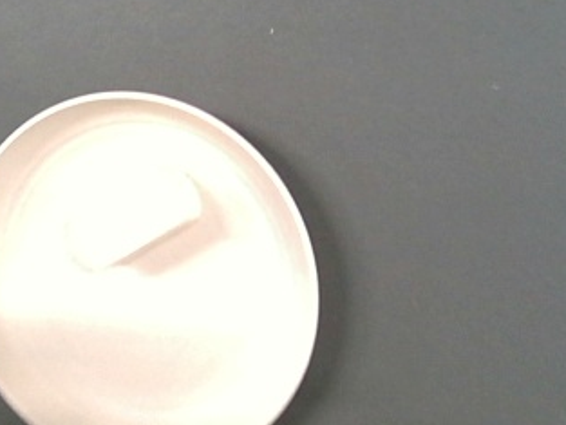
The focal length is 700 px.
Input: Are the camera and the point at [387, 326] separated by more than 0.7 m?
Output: no
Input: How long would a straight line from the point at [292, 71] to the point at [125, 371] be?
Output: roughly 0.182 m
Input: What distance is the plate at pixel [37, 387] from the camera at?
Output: roughly 0.375 m
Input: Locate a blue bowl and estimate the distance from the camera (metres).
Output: The camera can't see the blue bowl from here.
